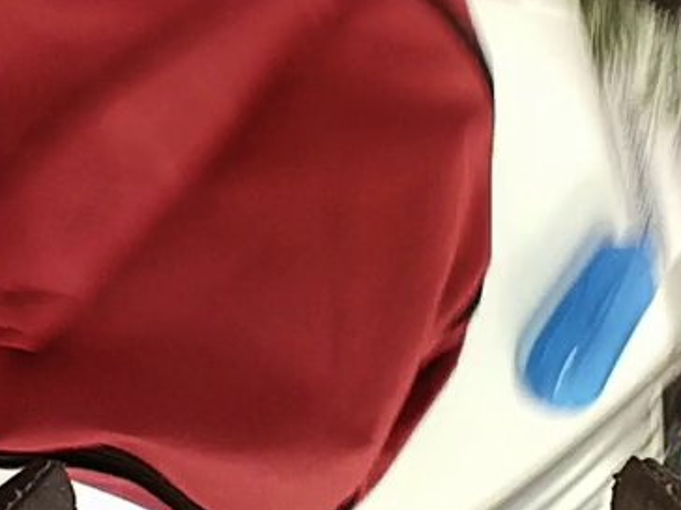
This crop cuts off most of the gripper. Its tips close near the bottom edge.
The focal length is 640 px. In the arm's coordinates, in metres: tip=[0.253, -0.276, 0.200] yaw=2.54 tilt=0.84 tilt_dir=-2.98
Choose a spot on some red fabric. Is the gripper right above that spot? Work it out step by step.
Red fabric: pixel (131, 146)
Spot straight below the gripper: (94, 355)
Offset right in the picture ≈ 0.011 m
Offset up in the picture ≈ 0.074 m
Picture right, in the arm's axes = (cos(yaw), sin(yaw)) = (cos(2.54), sin(2.54)) = (-0.824, 0.566)
Picture up, in the arm's axes = (-sin(yaw), cos(yaw)) = (-0.566, -0.824)
Move = offset right · picture right + offset up · picture up = 0.011 · (-0.824, 0.566) + 0.074 · (-0.566, -0.824) = (-0.051, -0.055) m
New position = tip + move = (0.253, -0.276) + (-0.051, -0.055) = (0.202, -0.331) m
Distance to move = √((-0.051)² + (-0.055)²) = 0.075 m
Lined up (within 0.02 m)? 0.075 ≥ 0.02, so no
